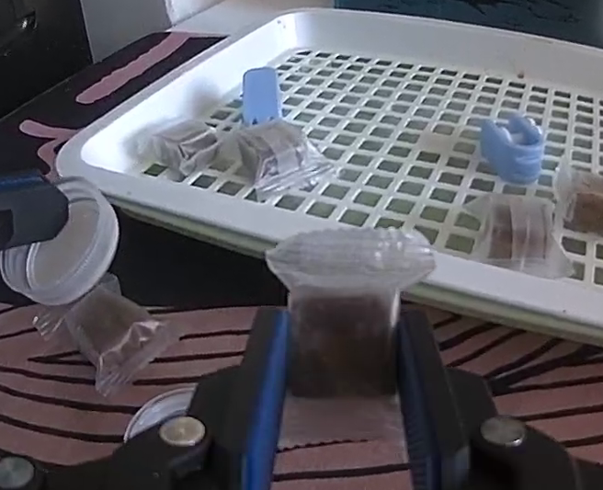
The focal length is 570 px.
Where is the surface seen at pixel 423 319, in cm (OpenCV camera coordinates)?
(2.5, 1.6, 11.5)

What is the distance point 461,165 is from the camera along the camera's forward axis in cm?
26.4

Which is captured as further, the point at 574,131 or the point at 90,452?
the point at 574,131

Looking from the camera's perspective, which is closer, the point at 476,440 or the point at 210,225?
the point at 476,440

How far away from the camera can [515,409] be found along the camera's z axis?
0.170 metres

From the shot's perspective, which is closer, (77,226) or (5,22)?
(77,226)

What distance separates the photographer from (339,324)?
0.380ft

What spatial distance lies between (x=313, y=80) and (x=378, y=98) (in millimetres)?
49

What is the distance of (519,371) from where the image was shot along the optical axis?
0.182 metres

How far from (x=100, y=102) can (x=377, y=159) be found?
0.208 metres

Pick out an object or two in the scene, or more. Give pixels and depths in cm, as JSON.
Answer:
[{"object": "packet", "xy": [346, 321], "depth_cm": 11.6}]

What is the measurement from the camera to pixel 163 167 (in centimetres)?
27.9

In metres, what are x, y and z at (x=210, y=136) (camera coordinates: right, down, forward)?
(-0.044, -0.052, 0.267)

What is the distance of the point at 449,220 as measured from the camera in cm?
23.1

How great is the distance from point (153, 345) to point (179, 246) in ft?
0.200

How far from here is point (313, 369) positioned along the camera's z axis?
117mm

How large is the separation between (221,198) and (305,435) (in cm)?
11.3

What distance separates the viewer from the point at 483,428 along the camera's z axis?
0.081 meters
